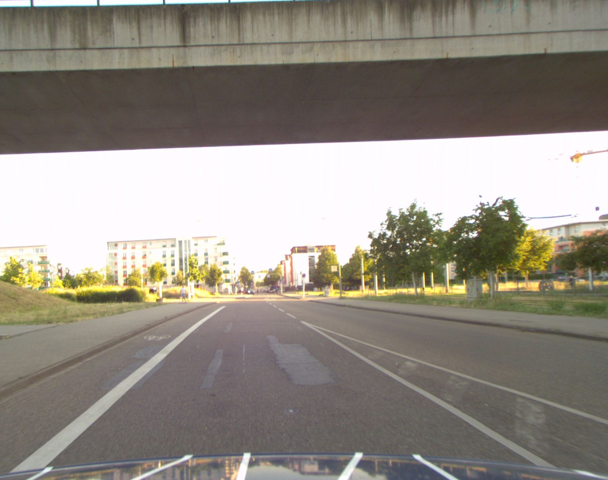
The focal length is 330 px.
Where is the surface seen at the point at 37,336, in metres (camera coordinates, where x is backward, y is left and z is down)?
(-8.93, 8.48, 3.01)

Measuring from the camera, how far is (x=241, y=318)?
1633 cm

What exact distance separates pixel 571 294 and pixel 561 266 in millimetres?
5410

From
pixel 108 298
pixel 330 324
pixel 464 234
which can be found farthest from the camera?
pixel 108 298

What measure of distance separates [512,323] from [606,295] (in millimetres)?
18438

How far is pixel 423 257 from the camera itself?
84.8 ft

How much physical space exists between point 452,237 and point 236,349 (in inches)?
627

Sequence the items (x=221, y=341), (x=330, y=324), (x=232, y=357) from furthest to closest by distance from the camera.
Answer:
(x=330, y=324) > (x=221, y=341) > (x=232, y=357)

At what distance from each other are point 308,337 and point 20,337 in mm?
9152

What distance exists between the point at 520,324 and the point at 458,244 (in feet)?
25.8

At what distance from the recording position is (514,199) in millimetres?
19718

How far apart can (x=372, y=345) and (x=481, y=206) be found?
64.7ft

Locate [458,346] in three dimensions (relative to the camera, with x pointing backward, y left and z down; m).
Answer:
(-8.80, -3.78, 2.73)

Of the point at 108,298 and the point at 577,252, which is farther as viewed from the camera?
the point at 577,252

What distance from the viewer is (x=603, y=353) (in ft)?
27.0

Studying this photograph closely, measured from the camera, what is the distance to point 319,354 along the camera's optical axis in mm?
7522

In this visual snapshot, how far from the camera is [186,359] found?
273 inches

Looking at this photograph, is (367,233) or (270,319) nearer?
(270,319)

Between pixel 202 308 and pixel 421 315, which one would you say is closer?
pixel 421 315

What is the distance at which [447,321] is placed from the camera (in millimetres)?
14427

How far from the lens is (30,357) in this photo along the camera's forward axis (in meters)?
6.26

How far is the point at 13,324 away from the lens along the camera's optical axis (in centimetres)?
1187

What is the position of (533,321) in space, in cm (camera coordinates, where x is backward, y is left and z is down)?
(-1339, -815, 309)
